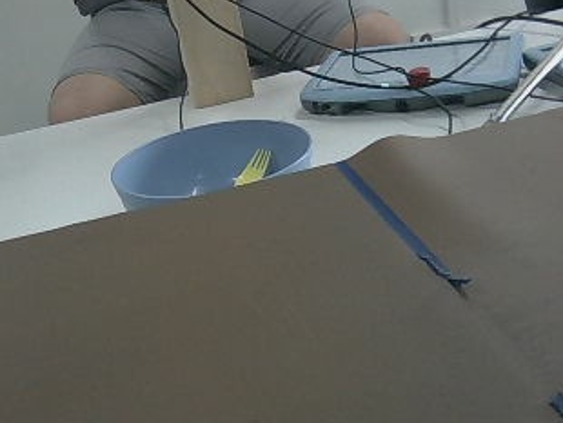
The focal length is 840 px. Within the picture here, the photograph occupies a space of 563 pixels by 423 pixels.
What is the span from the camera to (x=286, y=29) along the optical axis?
5.032ft

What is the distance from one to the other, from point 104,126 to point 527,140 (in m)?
0.747

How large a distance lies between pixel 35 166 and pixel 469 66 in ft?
1.997

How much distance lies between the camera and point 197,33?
4.096 feet

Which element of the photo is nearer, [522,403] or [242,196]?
[522,403]

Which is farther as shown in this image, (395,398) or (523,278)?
(523,278)

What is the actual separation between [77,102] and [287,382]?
101.5cm

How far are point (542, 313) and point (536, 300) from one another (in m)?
0.014

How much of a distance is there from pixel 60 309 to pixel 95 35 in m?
1.027

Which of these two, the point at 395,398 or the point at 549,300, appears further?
the point at 549,300

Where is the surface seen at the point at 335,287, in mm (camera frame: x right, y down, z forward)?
(34, 49, 541)

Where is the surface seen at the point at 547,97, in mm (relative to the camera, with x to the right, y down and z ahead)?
(331, -142, 1062)

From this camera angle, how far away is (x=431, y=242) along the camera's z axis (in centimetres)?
57.7

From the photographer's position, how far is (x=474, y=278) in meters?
0.524

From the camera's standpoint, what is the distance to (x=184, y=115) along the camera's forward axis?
127.6cm

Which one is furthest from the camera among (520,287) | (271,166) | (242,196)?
(271,166)

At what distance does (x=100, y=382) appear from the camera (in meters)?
0.484

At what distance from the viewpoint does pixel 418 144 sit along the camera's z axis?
2.418 ft

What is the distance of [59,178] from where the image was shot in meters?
1.106

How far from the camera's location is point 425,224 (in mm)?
604

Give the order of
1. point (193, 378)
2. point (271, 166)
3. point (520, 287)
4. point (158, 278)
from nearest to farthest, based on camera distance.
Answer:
point (193, 378), point (520, 287), point (158, 278), point (271, 166)

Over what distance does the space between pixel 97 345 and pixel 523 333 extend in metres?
0.255

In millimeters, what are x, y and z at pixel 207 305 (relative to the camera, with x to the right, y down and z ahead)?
(-48, 61, 544)
